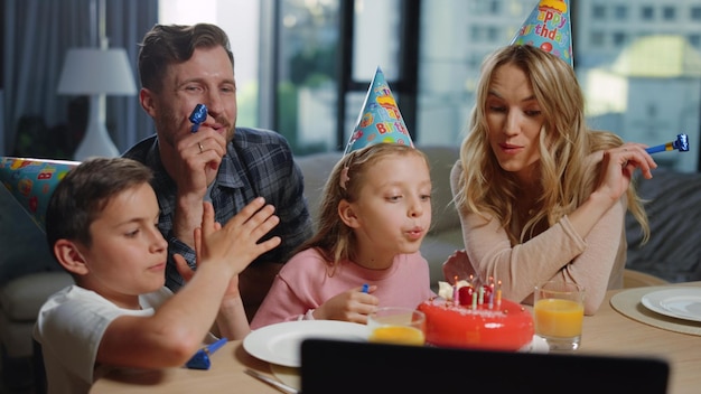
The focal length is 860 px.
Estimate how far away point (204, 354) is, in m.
1.264
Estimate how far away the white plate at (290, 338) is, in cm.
135.6
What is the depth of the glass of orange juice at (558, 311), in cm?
141.7
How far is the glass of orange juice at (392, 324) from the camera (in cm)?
126.1
